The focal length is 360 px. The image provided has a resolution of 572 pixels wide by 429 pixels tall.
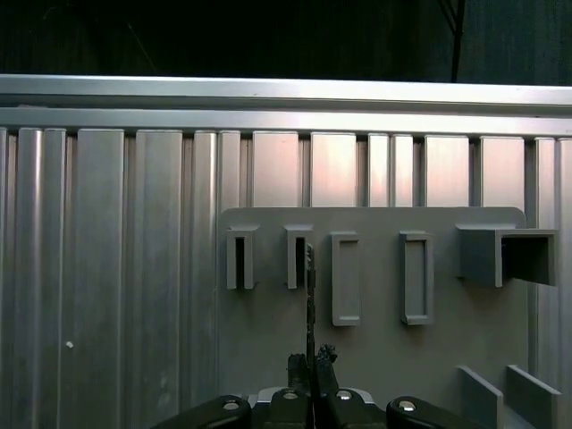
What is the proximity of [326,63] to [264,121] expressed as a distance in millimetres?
926

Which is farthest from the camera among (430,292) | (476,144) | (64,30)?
(64,30)

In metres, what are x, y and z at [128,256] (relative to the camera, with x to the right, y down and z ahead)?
(-0.105, 0.025, 0.236)

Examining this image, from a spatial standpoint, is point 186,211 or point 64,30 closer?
point 186,211

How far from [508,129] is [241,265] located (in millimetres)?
206

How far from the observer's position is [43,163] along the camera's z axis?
0.774 feet

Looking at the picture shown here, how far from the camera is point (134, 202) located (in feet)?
0.782

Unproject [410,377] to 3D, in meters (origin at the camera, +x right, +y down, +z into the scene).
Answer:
(0.084, 0.105, 0.234)

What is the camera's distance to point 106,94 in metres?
0.238

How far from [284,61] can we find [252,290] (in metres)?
0.978

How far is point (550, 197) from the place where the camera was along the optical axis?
24.5 centimetres

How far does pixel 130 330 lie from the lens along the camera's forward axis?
235mm

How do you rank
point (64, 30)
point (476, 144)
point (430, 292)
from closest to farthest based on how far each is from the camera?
point (430, 292), point (476, 144), point (64, 30)

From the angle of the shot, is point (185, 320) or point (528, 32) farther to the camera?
point (528, 32)

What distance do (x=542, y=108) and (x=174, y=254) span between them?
0.275 meters

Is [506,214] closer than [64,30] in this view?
Yes

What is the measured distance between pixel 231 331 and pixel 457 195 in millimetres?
178

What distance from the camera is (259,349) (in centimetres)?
23.3

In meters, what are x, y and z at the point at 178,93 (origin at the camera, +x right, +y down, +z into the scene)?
(-0.072, -0.085, 0.239)

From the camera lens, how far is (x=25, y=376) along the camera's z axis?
0.766ft

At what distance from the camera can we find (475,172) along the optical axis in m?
0.248

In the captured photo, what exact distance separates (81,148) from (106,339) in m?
0.129

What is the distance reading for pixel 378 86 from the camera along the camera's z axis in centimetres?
24.2
